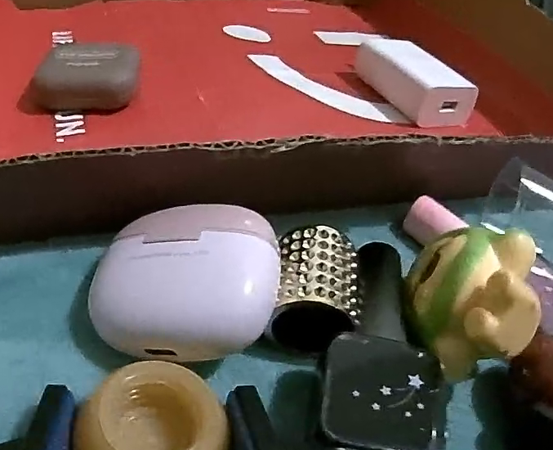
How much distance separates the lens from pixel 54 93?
0.671 ft

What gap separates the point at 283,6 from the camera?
38.0 centimetres

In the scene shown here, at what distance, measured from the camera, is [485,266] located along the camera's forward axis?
13.1 cm

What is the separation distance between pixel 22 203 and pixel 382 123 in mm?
184

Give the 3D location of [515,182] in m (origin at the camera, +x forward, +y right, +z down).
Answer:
(0.179, 0.093, -0.018)

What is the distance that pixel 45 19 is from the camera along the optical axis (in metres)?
0.307

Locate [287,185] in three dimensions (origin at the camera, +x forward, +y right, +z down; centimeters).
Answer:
(16.7, 0.4, -1.3)

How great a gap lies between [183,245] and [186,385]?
1.42 inches

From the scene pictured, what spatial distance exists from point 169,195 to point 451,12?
11.70 inches

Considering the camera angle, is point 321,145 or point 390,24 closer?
point 321,145

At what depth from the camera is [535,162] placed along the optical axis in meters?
0.204

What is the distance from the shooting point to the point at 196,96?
23.7cm

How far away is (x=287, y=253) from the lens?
0.468 feet

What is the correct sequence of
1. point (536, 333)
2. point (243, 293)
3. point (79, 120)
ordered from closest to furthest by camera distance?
point (243, 293) < point (536, 333) < point (79, 120)

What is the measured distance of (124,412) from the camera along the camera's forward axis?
10.1 centimetres

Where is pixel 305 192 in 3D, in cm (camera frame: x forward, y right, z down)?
(17.5, 1.0, -1.1)

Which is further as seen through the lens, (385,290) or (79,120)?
(79,120)

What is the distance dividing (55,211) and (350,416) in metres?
0.102

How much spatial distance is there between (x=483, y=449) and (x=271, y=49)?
0.253 m

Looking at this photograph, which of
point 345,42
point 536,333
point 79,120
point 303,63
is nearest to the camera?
point 536,333

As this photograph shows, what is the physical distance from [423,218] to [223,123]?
9.6 cm

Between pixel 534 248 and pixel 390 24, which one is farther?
pixel 390 24

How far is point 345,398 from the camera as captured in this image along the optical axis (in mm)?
113
